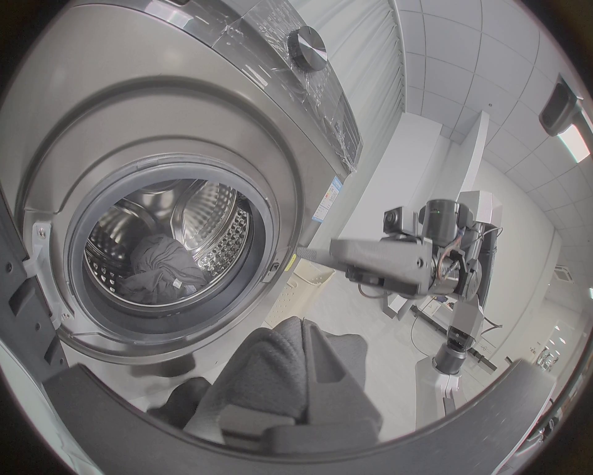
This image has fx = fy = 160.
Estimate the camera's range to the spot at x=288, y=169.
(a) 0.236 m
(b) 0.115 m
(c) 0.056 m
a

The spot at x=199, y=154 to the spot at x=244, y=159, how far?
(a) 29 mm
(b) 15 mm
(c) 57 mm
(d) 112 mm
c

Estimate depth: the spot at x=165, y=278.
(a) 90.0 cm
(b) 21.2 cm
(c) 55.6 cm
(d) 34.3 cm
d

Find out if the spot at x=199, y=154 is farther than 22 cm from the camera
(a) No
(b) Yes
a

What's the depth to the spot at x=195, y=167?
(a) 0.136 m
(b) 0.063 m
a

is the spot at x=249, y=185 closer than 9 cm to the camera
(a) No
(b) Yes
a

